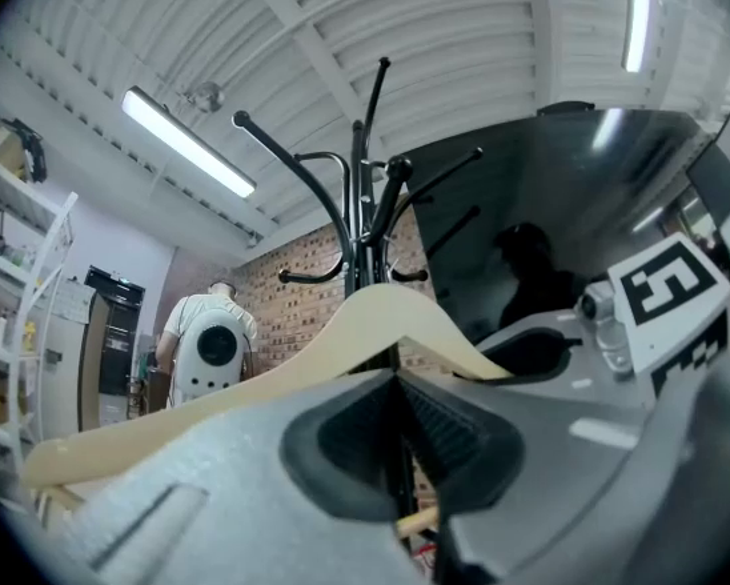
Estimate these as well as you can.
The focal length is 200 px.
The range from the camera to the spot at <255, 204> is 1.89m.
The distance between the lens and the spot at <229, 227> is 2.03m.
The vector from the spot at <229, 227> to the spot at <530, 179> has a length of 2.63m.
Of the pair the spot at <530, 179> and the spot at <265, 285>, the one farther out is the spot at <265, 285>.
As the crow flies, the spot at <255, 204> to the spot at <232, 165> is 0.87m.
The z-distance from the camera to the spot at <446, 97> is 0.97m.
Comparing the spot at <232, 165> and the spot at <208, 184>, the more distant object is the spot at <208, 184>.
